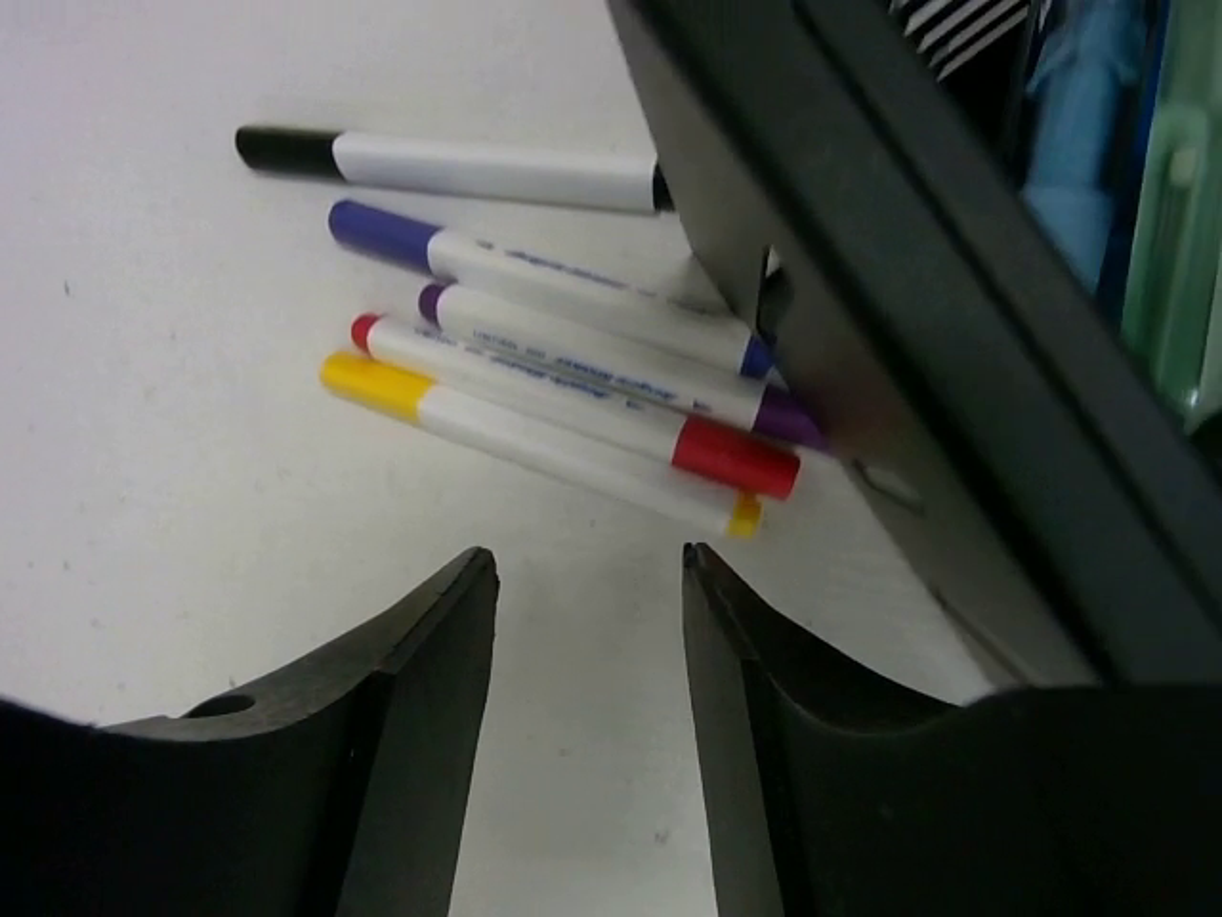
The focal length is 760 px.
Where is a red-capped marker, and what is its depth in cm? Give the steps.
Position in the image: (701, 447)
Opposite edges: (353, 324), (794, 479)
Apparent size = √((794 − 353)² + (479 − 324)²) = 467 px
Real size ≈ 12.4 cm
Depth = focal length × real size ÷ apparent size = 760 × 12.4 ÷ 467 = 20.2 cm
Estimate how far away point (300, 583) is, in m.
0.218
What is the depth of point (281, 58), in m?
0.210
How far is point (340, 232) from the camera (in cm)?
20.2
